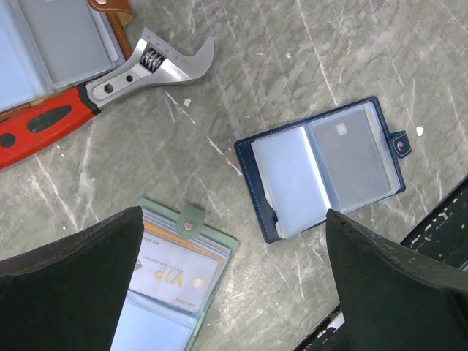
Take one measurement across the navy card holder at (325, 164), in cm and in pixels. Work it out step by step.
Real size ≈ 16.2 cm
Edges: (249, 193), (408, 141)
Size in the image = √((408 - 249)² + (193 - 141)²) = 167 px
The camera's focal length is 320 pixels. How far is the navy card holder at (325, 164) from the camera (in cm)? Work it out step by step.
Depth = focal length · real size / size in the image = 320 · 16.2 / 167 = 31.0 cm
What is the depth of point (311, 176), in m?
0.303
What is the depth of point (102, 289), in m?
0.107
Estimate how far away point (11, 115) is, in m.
0.280
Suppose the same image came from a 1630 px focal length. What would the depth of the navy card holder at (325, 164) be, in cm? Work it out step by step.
Depth = focal length · real size / size in the image = 1630 · 16.2 / 167 = 158.1 cm
